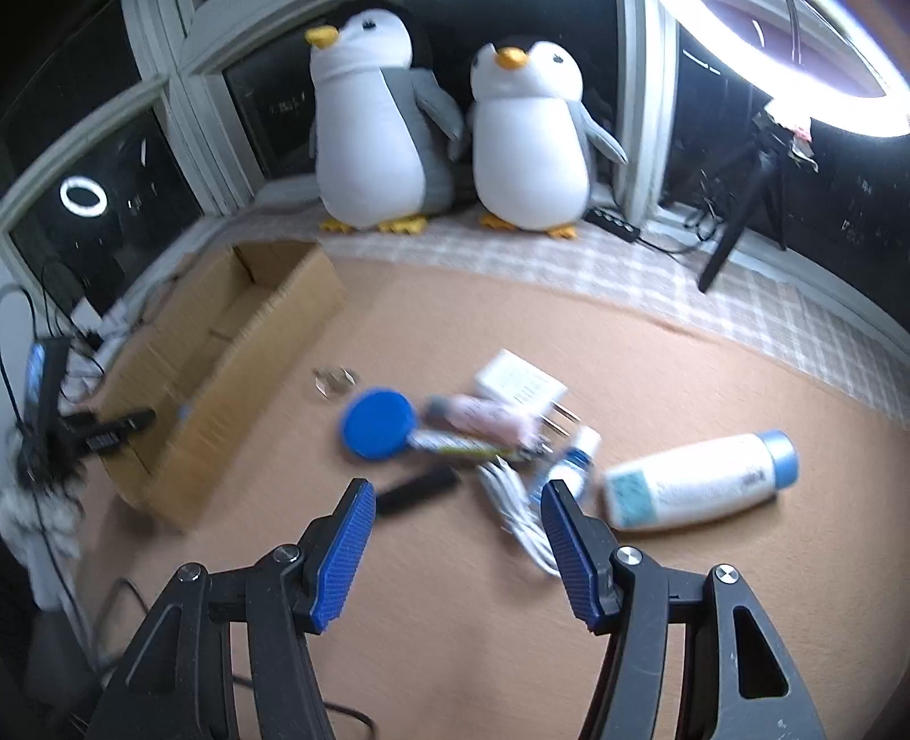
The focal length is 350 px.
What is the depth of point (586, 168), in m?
0.269
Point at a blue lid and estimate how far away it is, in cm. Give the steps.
Location: (377, 425)
Endpoints: (361, 456), (394, 391)
Size in the image = sqrt((394 - 361)^2 + (456 - 391)^2) = 73 px
Real size ≈ 4.9 cm
Depth = focal length * real size / size in the image = 350 * 4.9 / 73 = 23.5 cm
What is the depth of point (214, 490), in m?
0.222
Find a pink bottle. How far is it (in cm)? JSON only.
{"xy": [510, 425], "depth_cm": 19.0}
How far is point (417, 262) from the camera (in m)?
0.334
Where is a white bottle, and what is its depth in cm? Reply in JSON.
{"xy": [703, 481], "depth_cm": 15.9}
